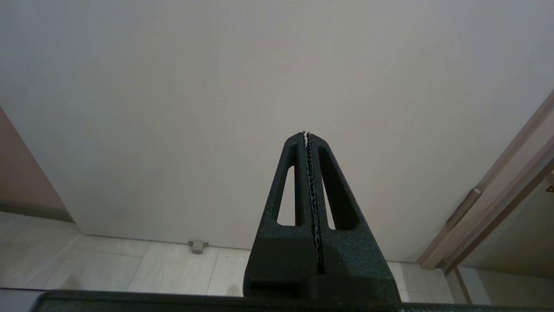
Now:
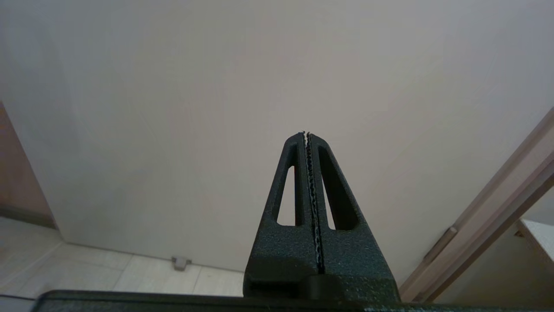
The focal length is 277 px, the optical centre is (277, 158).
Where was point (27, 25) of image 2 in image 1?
out of view
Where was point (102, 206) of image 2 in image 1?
[113, 195]
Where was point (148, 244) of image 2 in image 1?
[163, 230]
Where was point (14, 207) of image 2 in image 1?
[30, 204]
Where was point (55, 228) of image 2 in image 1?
[72, 221]
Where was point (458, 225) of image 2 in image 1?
[483, 185]
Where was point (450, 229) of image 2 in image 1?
[474, 190]
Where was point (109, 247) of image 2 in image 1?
[126, 235]
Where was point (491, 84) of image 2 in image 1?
[519, 22]
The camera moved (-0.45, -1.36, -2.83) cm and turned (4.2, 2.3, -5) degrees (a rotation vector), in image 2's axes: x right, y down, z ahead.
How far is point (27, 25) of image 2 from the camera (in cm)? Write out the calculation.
Match in image 1: out of view, so can't triangulate
Depth by eye ≈ 42.8 cm
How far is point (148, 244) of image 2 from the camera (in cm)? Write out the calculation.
Match in image 1: (163, 230)
Lens distortion: small
Corrected for the turn = (163, 230) rotated by (-4.2, -2.3, 5) degrees = (140, 242)
Parallax in x = 140 - 148 = -8 px, too small to triangulate
Depth by eye ≈ 74.5 cm
